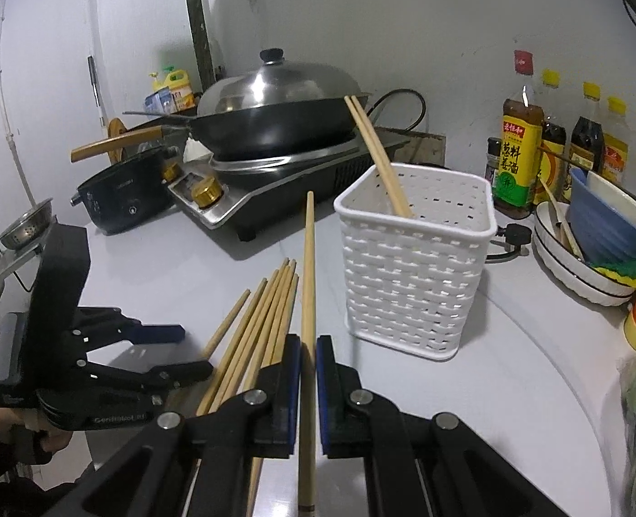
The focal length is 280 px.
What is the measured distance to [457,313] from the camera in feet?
0.538

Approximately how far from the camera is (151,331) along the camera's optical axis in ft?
0.686

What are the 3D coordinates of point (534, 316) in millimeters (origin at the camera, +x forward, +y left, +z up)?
(210, -216, -54)

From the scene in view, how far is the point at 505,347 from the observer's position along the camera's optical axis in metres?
0.193

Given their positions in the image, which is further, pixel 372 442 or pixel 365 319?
pixel 365 319

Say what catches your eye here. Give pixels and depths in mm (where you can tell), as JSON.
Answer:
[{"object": "black pot", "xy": [125, 196], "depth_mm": 448}, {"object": "single chopstick", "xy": [310, 260]}, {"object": "white basket", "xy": [415, 283], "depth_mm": 167}, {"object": "lidded wok", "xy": [279, 114], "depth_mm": 327}]

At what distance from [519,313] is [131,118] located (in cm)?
128.2

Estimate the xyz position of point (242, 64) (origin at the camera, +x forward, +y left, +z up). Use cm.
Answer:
(83.9, 27.5, 73.4)

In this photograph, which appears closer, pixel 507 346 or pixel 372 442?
pixel 372 442

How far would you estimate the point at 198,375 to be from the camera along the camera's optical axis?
0.189 metres

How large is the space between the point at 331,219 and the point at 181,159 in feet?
1.515

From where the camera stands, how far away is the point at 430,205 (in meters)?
0.228

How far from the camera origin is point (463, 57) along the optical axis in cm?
37.2

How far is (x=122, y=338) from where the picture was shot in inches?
7.45

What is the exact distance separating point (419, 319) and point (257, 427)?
14.5 centimetres

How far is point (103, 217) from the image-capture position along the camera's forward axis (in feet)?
1.481

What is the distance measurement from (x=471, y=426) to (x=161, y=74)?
4.295 feet

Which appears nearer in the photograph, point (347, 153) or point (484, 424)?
point (484, 424)
